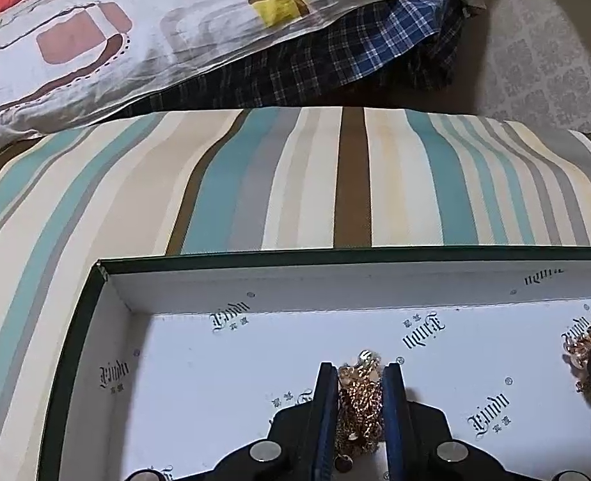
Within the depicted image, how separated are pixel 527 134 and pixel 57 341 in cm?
33.8

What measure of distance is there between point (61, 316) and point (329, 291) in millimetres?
132

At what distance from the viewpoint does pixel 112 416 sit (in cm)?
13.1

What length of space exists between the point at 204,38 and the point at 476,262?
457mm

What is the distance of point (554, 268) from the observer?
0.133 meters

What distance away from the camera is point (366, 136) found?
9.40 inches

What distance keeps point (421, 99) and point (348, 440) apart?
1003mm

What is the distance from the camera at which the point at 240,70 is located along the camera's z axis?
0.504 meters

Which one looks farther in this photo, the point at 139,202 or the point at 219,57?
the point at 219,57

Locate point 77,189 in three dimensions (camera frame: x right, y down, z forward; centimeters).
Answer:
(-14.5, -3.6, 23.0)

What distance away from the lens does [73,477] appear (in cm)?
10.0

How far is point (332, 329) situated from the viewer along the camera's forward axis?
0.151 meters

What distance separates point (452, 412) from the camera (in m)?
0.124

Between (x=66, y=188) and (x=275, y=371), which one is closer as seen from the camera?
(x=275, y=371)

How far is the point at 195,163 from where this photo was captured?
0.229m

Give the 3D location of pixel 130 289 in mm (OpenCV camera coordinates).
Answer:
(-67, 18, 149)

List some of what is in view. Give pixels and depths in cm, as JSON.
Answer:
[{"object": "striped cushion", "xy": [298, 173], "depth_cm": 20.8}]

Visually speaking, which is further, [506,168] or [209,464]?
[506,168]
